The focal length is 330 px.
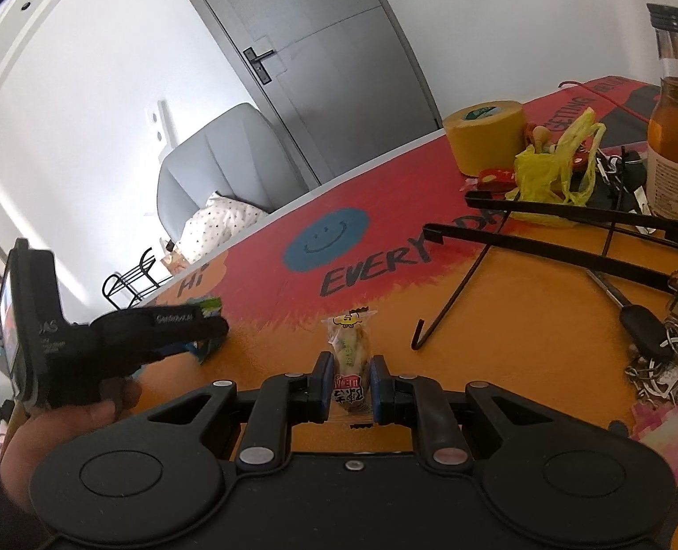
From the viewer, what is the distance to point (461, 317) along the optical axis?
18.3cm

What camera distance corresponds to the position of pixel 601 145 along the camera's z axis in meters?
0.222

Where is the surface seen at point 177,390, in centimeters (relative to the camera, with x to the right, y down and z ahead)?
(-15.2, 10.6, 26.8)

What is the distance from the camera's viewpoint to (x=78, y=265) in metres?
2.029

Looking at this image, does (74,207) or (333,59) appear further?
(74,207)

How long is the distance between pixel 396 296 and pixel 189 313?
0.142m

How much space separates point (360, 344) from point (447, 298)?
8.9 centimetres

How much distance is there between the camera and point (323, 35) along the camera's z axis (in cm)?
138.8

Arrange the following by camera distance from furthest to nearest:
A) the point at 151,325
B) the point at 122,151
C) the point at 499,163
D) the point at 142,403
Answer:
the point at 122,151 → the point at 142,403 → the point at 499,163 → the point at 151,325

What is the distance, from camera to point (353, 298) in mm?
242

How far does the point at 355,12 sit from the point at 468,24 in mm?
847

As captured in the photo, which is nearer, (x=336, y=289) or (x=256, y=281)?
(x=336, y=289)

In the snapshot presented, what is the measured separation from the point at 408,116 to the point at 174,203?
136.6 centimetres

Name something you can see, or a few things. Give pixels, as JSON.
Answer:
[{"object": "clear candy", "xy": [349, 357]}]

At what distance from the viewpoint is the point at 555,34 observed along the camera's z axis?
447 mm

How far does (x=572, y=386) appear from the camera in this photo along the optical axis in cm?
12.0

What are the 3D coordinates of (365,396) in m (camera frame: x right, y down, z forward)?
(0.010, 0.047, 0.122)

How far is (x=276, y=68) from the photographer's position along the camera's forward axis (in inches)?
58.23
